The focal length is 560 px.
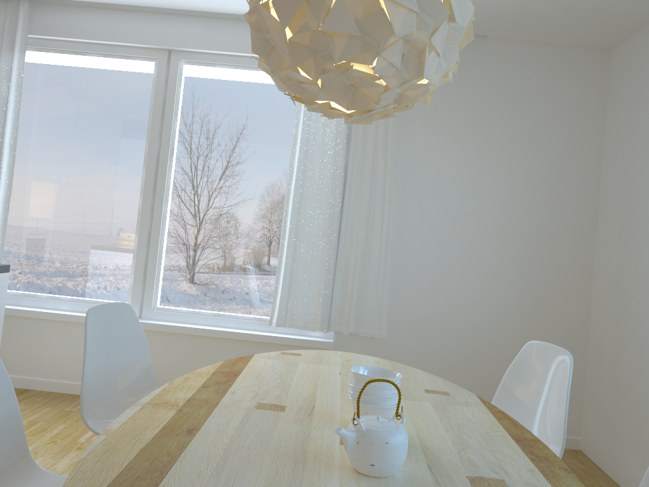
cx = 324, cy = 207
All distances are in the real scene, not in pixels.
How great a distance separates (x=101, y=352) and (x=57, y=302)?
201 cm

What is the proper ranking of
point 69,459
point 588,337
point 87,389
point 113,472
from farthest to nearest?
1. point 588,337
2. point 69,459
3. point 87,389
4. point 113,472

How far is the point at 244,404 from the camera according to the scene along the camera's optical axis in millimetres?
1699

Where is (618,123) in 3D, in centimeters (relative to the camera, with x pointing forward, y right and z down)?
(364, 191, -55)

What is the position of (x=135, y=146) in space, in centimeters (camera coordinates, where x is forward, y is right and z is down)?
(402, -135, -44)

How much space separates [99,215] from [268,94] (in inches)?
58.5

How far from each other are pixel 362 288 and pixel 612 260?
1588mm

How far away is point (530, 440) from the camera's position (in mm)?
1632

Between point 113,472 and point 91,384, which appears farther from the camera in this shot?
point 91,384

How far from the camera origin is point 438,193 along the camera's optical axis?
3.84 meters

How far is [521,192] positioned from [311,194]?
4.70 ft

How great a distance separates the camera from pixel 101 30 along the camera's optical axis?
3.98 meters

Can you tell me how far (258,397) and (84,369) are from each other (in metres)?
0.74

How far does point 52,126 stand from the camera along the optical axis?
159 inches

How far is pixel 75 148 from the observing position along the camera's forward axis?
4.04 m

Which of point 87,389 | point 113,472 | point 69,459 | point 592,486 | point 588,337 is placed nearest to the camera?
point 113,472

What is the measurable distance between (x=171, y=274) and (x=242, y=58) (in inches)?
63.6

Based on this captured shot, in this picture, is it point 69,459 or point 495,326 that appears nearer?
point 69,459

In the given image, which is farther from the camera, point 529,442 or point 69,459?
point 69,459

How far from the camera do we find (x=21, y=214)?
159 inches

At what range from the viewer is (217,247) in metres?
3.97

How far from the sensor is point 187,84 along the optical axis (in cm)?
403

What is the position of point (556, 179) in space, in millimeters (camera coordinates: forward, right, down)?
(3823, 1579, -193)
